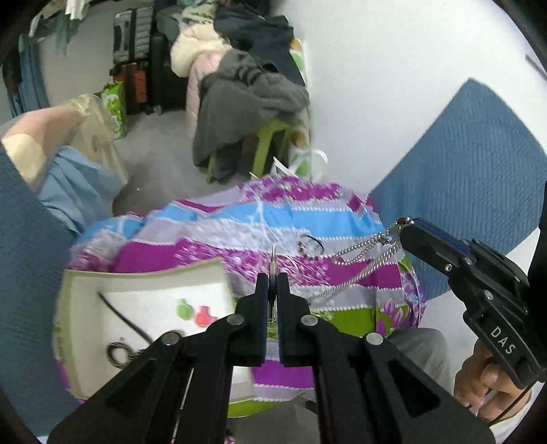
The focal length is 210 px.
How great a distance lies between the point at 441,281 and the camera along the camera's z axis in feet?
1.205

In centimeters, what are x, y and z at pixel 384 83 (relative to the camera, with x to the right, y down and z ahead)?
(33.8, -42.2, 45.3)

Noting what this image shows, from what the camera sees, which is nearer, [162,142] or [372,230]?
[372,230]

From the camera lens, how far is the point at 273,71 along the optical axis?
632 millimetres

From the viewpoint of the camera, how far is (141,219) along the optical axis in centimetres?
36.9

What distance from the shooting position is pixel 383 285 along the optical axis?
417mm

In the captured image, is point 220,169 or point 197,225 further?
point 220,169

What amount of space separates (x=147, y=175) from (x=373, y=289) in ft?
3.531

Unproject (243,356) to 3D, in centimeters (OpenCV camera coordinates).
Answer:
(-1.0, 4.8, 6.6)

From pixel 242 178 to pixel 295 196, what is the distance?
620 mm

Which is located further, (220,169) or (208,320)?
(220,169)

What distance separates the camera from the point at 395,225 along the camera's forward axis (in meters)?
0.121

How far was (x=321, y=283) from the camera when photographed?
0.394m

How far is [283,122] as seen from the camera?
66.4 cm

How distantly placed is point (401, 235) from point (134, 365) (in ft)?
0.498

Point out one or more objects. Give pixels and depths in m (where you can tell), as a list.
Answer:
- dark ring [118, 354]
- open box [144, 307]: 0.283 m
- beaded bracelet [310, 245]
- striped cloth [239, 232]: 0.391 m
- chain [362, 249]
- faint silver hoop [294, 265]

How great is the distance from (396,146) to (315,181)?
0.302m

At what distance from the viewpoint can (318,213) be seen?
1.503 feet
